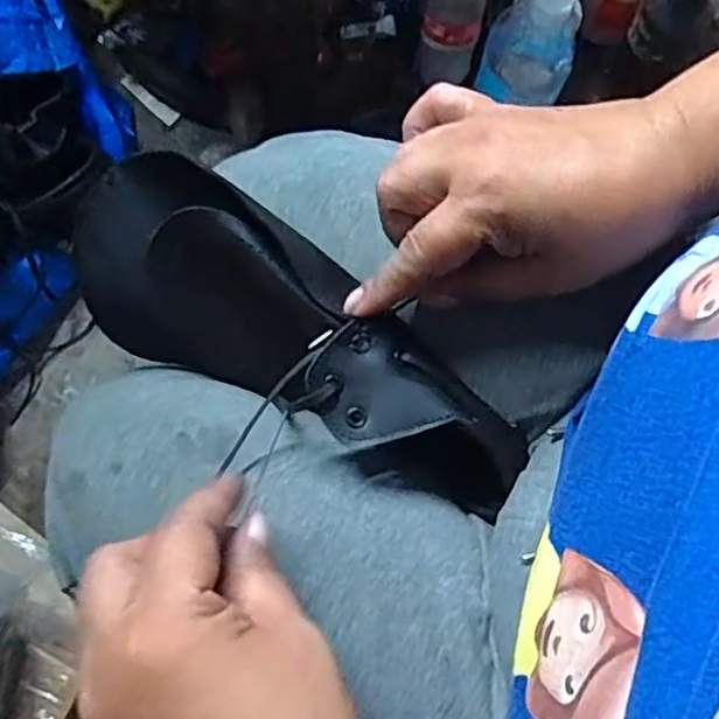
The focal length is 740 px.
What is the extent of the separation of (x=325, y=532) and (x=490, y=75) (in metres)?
0.470

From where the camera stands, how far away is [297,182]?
0.342 m

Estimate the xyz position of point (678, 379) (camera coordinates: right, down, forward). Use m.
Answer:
(0.092, 0.006, 0.211)

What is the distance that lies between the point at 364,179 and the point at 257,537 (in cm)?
17.4

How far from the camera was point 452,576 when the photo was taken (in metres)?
0.303

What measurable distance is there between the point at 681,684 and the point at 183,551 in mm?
141

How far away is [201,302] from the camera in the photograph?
1.117ft

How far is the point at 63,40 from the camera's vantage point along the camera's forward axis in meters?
0.689

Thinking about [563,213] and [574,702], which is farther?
[563,213]

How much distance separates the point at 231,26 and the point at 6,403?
0.448 metres

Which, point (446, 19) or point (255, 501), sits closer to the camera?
point (255, 501)

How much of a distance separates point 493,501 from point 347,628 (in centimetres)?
9.3

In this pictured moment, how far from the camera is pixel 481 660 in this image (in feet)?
0.946

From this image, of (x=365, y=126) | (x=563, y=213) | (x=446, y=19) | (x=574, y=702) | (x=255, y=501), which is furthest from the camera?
(x=365, y=126)

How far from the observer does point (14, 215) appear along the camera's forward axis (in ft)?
2.166

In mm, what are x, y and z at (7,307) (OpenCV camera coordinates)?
(-339, -50, 708)

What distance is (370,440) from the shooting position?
12.23 inches

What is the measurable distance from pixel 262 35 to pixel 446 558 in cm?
63.4

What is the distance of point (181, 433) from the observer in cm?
32.6

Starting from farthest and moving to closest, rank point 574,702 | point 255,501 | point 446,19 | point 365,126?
point 365,126 → point 446,19 → point 255,501 → point 574,702

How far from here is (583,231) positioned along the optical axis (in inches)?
10.75

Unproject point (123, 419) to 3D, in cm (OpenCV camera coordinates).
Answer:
(-10.7, 2.7, 33.2)

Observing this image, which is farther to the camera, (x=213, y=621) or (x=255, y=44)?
(x=255, y=44)
